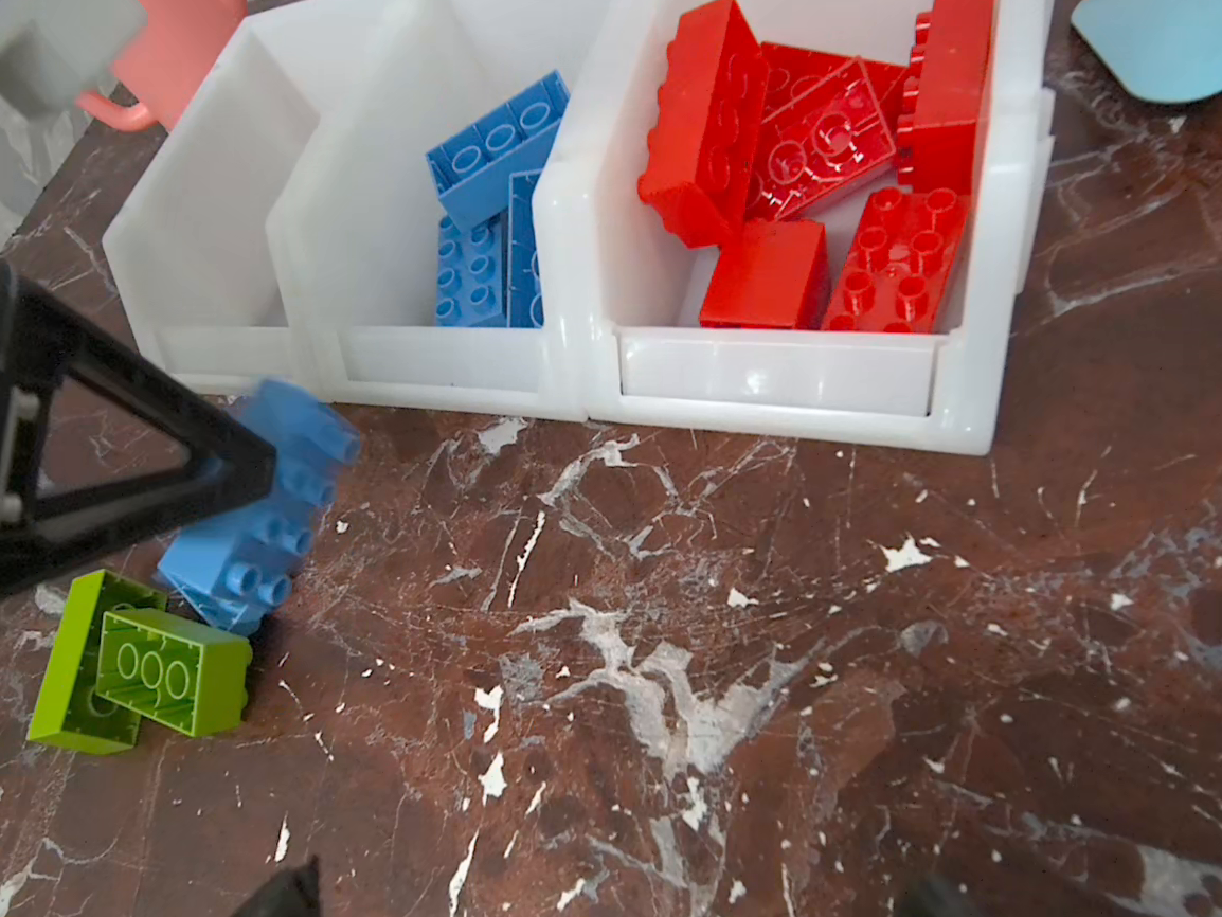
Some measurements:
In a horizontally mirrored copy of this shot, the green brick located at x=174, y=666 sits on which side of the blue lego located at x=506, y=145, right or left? right
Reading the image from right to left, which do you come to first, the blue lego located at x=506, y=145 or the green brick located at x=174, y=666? the blue lego
